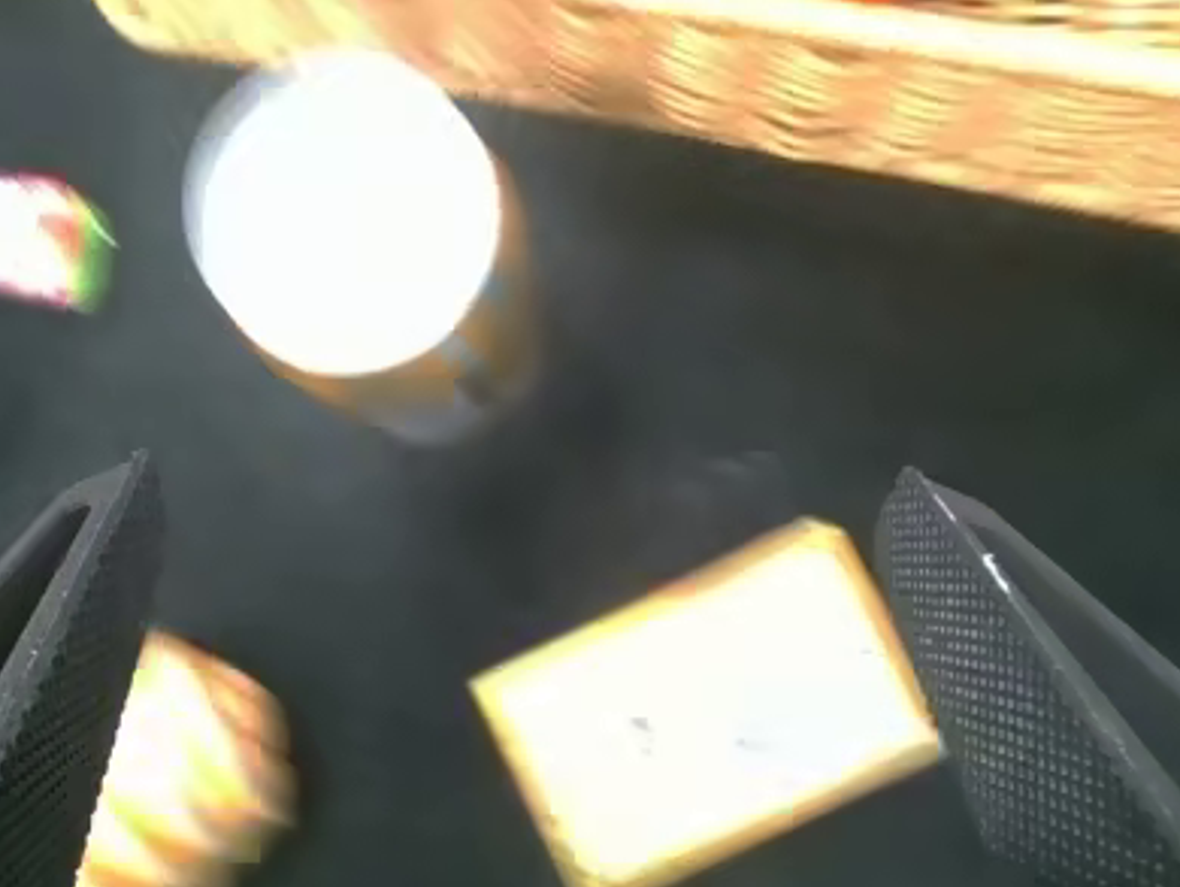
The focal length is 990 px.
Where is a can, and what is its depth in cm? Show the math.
Pixel: (355, 234)
Opposite edges: (251, 339), (487, 155)
Size in pixels = sqrt((487 - 251)**2 + (339 - 155)**2) = 299 px
Physical size ~ 5.7 cm
Depth = focal length * physical size / size in pixels = 990 * 5.7 / 299 = 18.9 cm
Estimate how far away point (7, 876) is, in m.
0.083
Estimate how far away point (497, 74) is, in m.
0.255
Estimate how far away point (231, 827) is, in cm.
25.6
